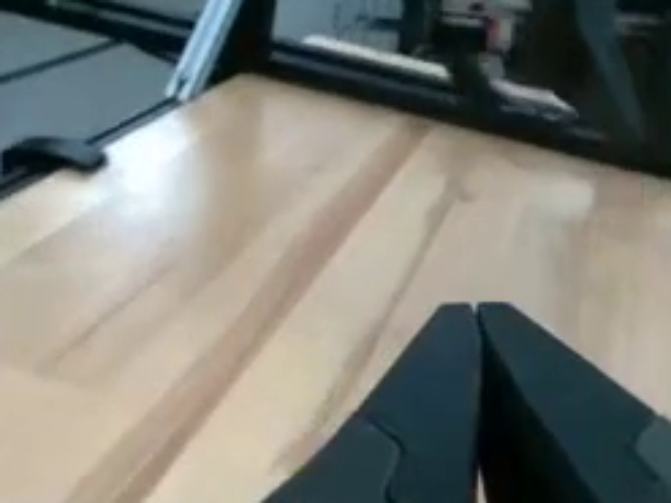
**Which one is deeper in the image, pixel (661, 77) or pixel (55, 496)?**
Pixel (661, 77).

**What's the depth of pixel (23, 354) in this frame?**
About 373 mm.

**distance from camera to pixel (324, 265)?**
About 479 mm.

